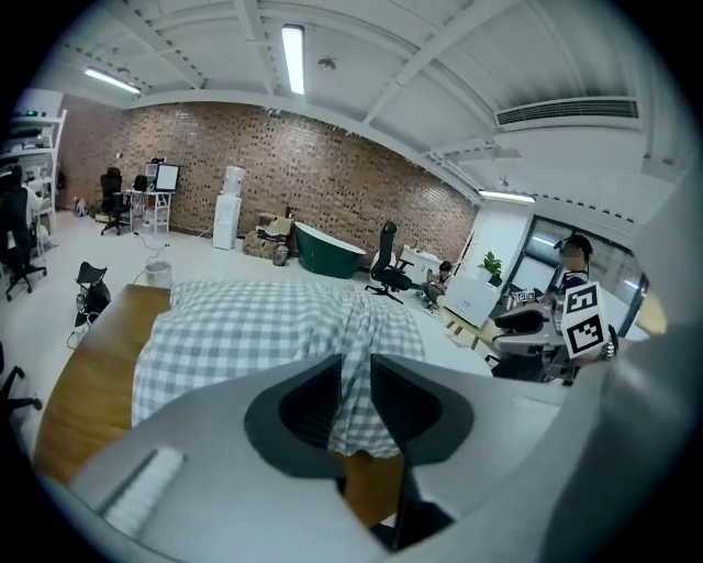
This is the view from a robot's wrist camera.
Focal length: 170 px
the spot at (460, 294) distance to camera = 0.97 m
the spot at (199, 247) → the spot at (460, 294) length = 3.18 m
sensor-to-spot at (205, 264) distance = 1.67 m
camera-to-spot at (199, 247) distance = 1.93 m
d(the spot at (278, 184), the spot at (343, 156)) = 1.17 m
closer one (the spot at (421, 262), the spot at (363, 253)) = the spot at (363, 253)
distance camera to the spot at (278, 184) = 2.39 m
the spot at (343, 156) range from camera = 2.49 m
